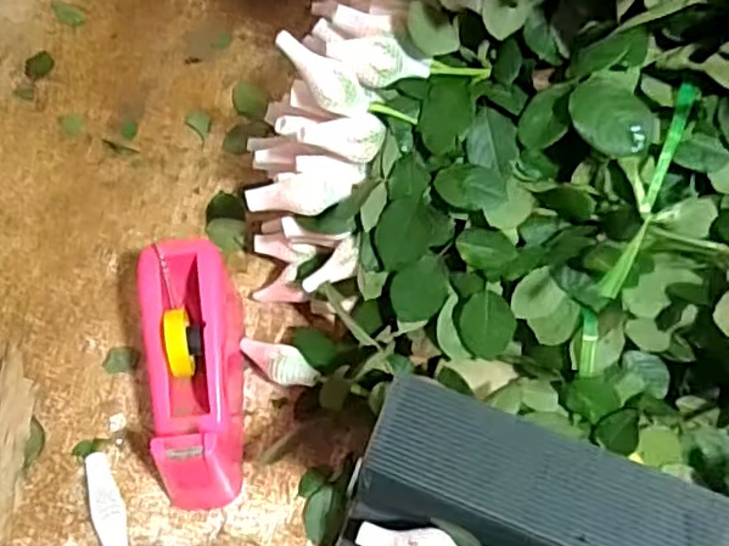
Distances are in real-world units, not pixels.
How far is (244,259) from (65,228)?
187mm

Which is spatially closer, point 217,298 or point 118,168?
point 217,298

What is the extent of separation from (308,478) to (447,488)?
7.63 inches

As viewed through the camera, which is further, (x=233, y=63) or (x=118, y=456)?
(x=233, y=63)

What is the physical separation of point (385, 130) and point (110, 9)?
0.487 metres

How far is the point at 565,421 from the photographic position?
595 millimetres

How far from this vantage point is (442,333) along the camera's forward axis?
61.7 cm

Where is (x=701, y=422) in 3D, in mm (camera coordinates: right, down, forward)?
(279, 126, 634)

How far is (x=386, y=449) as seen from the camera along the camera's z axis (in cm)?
43.8

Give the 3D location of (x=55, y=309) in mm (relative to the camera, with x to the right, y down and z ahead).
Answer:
(-292, 35, 656)

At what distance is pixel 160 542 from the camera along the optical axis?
0.566 meters

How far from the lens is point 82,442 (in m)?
0.598

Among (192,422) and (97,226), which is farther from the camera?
(97,226)

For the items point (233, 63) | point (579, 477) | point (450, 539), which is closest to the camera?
point (579, 477)

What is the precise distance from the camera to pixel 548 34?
547 millimetres

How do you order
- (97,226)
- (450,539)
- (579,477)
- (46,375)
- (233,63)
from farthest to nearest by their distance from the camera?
1. (233,63)
2. (97,226)
3. (46,375)
4. (450,539)
5. (579,477)

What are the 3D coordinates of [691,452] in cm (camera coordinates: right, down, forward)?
(26.7, 14.9, 62.2)

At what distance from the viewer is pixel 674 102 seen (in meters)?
0.560

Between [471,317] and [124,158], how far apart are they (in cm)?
40.0

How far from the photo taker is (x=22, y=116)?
2.515 feet

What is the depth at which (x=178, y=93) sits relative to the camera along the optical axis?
2.578ft

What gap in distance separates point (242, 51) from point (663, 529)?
2.095 feet

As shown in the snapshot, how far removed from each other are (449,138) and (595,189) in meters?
0.120
